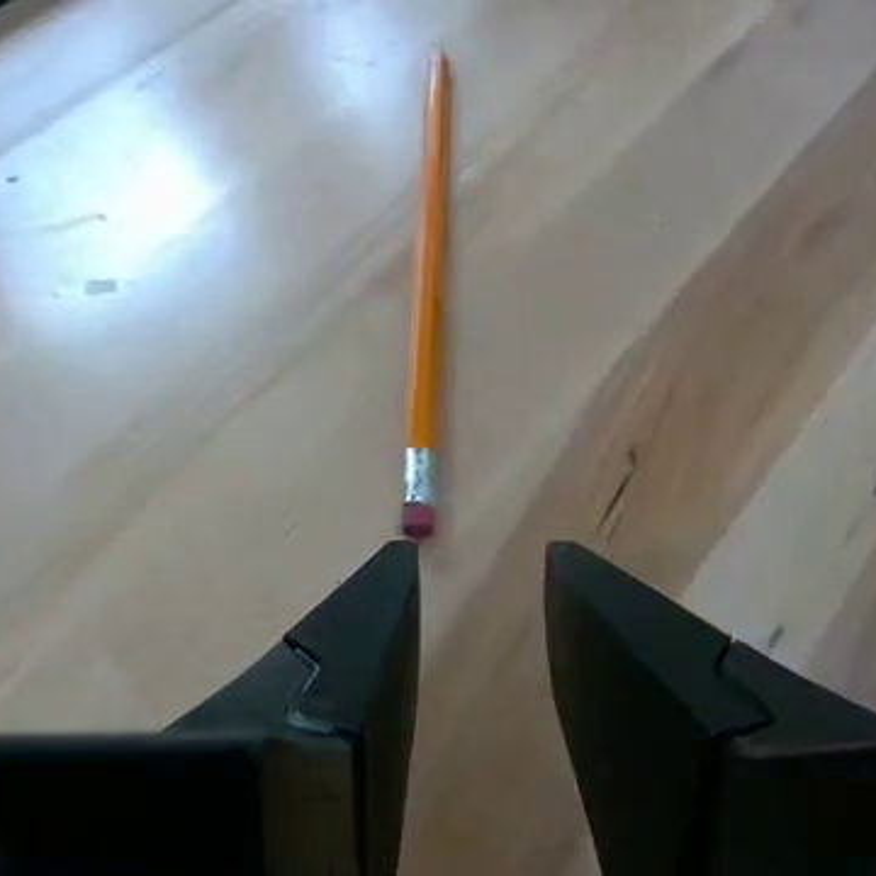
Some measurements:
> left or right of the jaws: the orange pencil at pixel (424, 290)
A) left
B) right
A
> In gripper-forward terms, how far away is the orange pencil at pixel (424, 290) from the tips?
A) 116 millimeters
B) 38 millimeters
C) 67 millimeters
A
